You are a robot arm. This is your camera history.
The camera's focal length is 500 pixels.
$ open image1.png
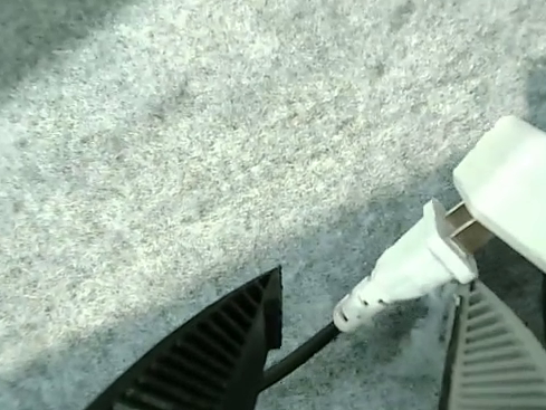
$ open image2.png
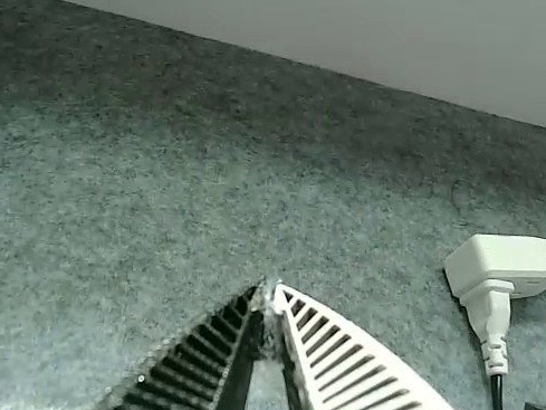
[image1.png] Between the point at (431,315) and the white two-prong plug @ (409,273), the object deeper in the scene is the point at (431,315).
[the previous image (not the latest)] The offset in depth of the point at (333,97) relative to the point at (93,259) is -1.1 inches.
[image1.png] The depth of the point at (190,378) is 3.6 inches.
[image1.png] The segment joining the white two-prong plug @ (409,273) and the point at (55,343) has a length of 5.5 inches.
